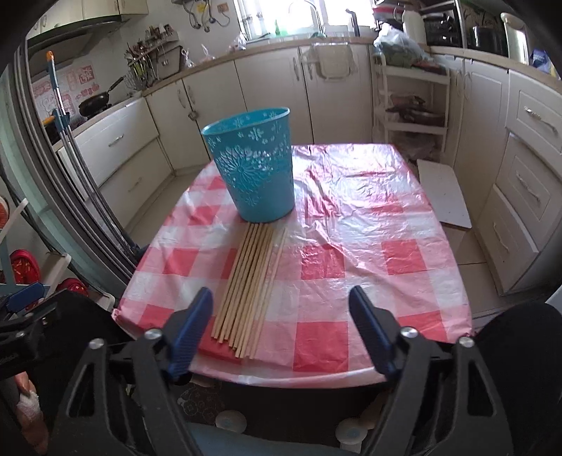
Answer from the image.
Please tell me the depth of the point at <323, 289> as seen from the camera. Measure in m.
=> Roughly 0.240 meters.
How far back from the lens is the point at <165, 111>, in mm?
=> Roughly 1152 millimeters.
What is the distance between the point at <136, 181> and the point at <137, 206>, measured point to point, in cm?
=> Roughly 19.5 centimeters.
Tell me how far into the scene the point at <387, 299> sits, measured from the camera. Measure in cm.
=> Roughly 21.6 centimeters.
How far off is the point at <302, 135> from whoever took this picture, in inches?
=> Roughly 48.1 inches.
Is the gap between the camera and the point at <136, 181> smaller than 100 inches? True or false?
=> True.
